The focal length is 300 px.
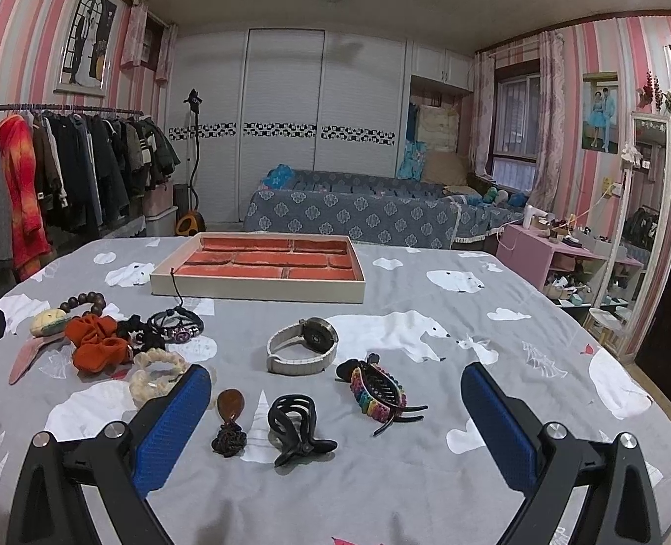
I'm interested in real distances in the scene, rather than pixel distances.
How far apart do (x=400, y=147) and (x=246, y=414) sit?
383.0 centimetres

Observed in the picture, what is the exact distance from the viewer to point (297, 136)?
3409 millimetres

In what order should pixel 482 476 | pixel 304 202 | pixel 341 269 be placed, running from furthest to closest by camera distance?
pixel 304 202 > pixel 341 269 > pixel 482 476

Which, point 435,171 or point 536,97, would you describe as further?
point 435,171

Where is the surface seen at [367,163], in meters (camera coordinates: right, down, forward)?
(0.401, -1.363, 3.606)

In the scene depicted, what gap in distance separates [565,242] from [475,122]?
7.587 feet

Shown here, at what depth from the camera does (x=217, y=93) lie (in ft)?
10.019

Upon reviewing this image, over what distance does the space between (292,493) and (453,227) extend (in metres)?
1.922

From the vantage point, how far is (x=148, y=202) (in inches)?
99.36

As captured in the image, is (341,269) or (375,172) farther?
(375,172)

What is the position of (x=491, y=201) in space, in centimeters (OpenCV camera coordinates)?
(166.6, -76.6, 289.9)

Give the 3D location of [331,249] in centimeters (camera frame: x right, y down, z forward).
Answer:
(-0.8, -5.0, 65.8)

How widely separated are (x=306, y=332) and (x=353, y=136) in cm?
358.4

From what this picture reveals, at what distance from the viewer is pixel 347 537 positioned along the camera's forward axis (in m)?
0.138

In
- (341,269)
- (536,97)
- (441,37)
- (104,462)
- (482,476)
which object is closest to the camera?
(104,462)

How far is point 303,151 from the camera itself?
11.430 feet

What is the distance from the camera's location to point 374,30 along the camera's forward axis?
289.6 cm

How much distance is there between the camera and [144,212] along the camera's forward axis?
100.59 inches

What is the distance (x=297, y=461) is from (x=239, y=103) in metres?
3.852

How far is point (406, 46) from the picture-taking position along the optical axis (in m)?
3.005

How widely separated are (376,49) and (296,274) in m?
3.774

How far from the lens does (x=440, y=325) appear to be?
39.2cm

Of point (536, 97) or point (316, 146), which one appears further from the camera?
point (316, 146)
